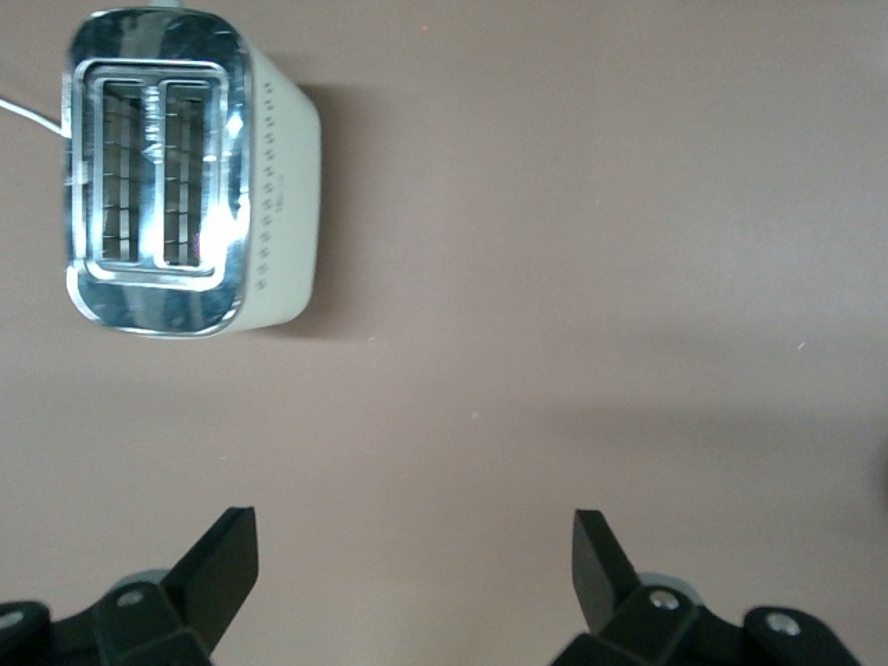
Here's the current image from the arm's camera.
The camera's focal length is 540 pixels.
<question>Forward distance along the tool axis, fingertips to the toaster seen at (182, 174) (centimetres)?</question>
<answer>29.5 centimetres</answer>
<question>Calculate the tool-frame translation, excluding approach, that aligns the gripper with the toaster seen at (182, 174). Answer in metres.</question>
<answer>left: 0.211 metres, up: 0.174 metres</answer>
